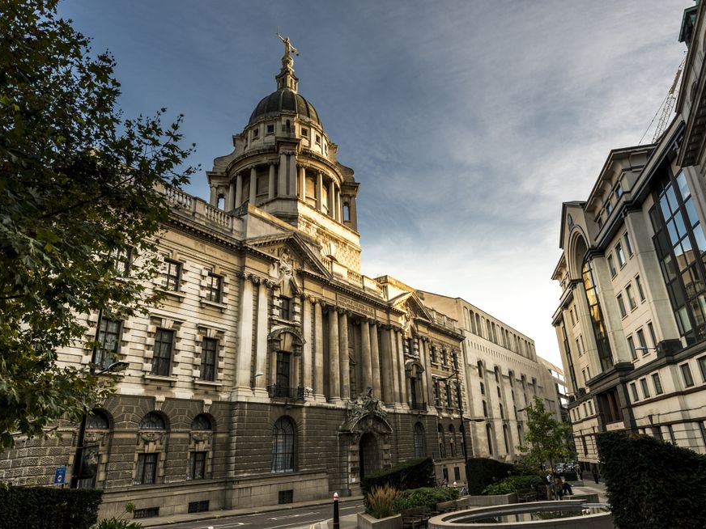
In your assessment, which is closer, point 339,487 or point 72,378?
point 72,378

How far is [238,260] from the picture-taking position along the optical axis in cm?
3090

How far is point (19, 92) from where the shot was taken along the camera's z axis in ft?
32.5

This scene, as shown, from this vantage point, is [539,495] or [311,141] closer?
[539,495]

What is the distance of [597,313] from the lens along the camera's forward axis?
43.2m

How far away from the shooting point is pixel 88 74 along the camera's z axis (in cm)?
1106

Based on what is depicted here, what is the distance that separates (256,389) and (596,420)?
35.5m

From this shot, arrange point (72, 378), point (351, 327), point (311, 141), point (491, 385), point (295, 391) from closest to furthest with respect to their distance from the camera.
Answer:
point (72, 378)
point (295, 391)
point (351, 327)
point (311, 141)
point (491, 385)

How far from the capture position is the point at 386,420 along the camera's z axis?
38985mm

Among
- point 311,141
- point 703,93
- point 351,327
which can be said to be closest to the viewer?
point 703,93

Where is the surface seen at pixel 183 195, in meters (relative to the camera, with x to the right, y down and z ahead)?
(-10.38, -4.24, 28.92)

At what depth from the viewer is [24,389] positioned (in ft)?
26.6

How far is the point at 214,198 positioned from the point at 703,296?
46887 millimetres

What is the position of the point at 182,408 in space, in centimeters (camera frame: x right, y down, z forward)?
(-904, 762, 2507)

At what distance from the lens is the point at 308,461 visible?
102 ft

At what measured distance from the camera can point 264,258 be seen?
32.2m

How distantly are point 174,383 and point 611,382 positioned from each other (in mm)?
34135

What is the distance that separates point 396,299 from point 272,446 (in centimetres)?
2043

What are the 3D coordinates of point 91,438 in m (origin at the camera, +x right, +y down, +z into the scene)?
(-11.77, 7.86, 21.39)

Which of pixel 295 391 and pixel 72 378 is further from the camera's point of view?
pixel 295 391

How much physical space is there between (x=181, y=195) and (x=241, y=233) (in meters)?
4.68

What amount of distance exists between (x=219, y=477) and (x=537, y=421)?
2044cm

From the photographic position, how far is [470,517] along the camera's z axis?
15129mm
